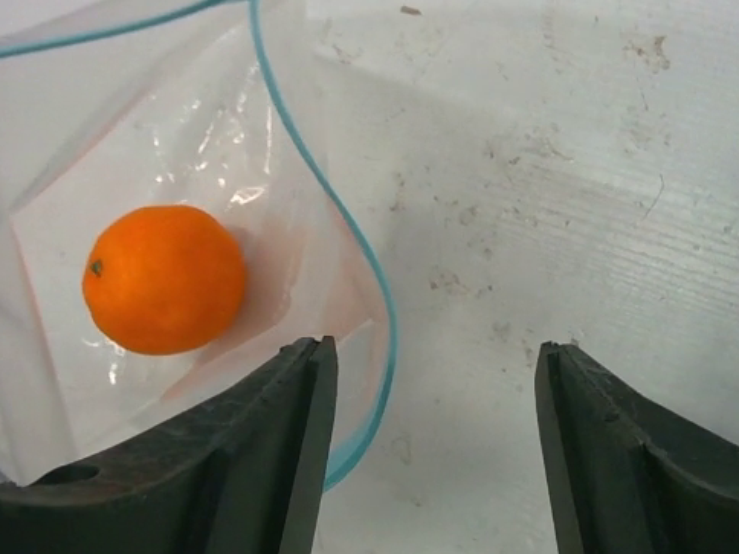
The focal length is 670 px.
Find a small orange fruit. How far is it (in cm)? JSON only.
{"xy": [167, 263], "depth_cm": 30.0}
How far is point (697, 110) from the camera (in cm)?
27.0
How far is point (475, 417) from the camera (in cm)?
29.6
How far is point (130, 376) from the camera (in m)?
0.39
